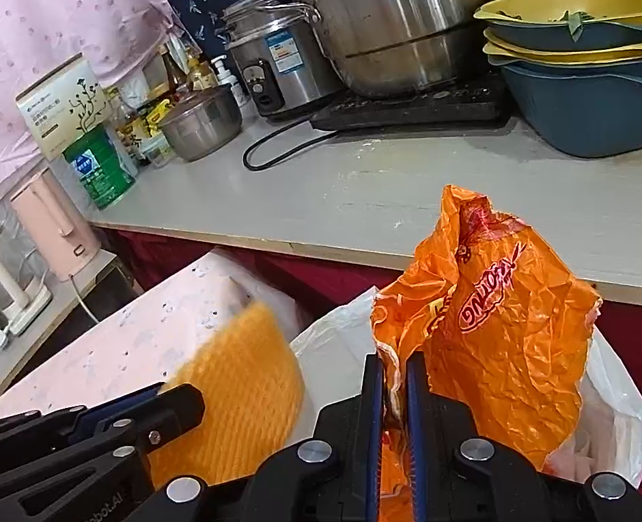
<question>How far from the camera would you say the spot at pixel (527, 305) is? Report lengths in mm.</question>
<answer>123 mm</answer>
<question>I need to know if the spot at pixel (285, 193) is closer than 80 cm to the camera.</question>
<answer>Yep</answer>
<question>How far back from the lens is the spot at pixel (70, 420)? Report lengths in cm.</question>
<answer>14.1 cm</answer>
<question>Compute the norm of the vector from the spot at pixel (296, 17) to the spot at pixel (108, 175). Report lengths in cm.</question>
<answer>59.3 cm</answer>
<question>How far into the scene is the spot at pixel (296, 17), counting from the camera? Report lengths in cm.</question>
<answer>66.9 cm</answer>
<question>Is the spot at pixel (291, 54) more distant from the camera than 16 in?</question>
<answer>Yep</answer>
